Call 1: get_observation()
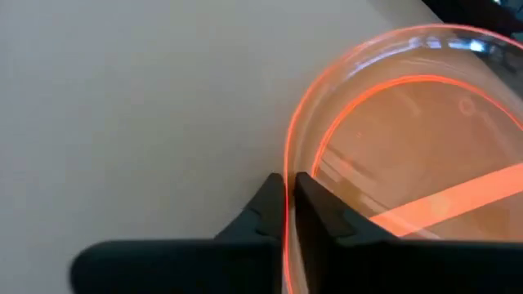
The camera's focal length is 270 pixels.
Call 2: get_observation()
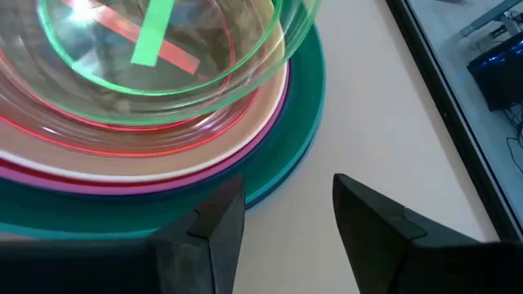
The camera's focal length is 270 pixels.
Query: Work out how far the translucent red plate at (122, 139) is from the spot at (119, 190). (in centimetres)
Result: 2.5 centimeters.
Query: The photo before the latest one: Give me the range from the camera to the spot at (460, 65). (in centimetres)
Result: 13.8 centimeters.
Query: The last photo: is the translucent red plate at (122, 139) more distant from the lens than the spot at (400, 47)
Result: No.
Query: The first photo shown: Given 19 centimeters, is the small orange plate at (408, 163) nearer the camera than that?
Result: Yes.
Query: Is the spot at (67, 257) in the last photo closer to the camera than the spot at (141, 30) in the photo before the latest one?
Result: Yes.
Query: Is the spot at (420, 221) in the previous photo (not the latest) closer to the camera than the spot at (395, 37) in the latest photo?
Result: Yes.
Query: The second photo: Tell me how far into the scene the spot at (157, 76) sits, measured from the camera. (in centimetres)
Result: 14.8 centimeters.
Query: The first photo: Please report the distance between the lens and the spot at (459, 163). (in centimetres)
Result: 13.3 centimeters.
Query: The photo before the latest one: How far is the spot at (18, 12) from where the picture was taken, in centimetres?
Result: 9.4 centimeters.
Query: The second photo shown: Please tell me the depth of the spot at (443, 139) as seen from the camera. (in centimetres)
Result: 30.0 centimeters.
